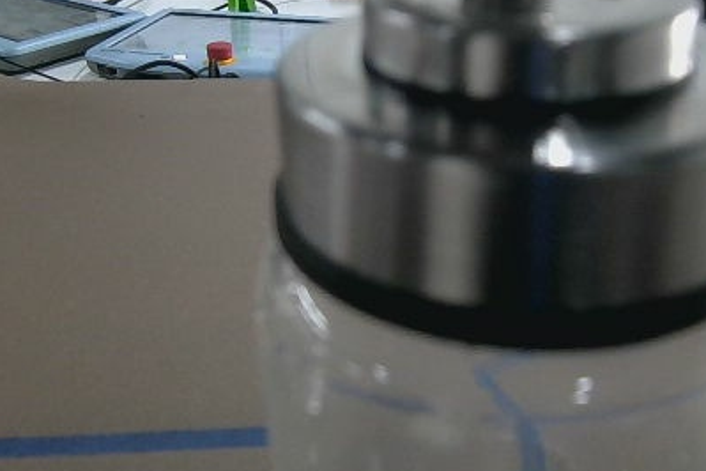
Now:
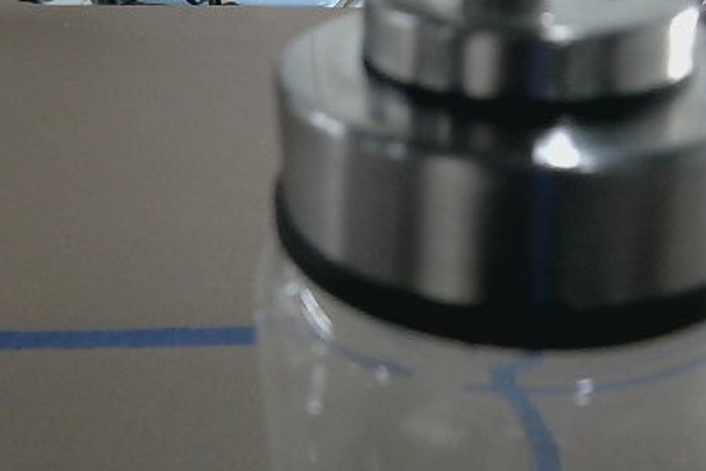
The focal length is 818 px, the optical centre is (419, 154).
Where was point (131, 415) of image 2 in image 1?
out of view
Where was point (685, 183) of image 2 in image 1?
moved
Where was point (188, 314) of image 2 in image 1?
[192, 414]
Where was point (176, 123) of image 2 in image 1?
[177, 205]
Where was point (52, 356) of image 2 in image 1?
[54, 464]
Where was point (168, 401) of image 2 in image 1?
out of view
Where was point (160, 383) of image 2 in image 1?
out of view
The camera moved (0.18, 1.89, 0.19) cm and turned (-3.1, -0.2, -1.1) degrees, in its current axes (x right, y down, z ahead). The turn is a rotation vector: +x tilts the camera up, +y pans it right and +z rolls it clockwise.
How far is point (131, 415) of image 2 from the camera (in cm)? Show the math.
In image 1: out of view, so can't triangulate
Estimated depth ~ 27.1 cm
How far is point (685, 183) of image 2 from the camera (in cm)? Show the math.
In image 1: it moved, so can't triangulate
Estimated depth ~ 23.0 cm
